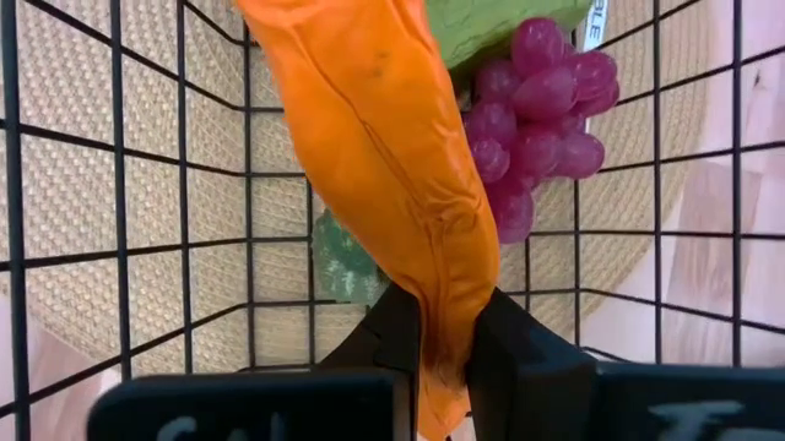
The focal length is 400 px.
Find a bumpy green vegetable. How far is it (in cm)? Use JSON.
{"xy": [352, 282], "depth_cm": 16.2}
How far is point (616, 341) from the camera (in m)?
0.20
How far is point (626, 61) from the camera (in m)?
0.20
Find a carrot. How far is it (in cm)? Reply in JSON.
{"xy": [361, 75], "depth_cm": 6.8}
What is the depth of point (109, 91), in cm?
16.4
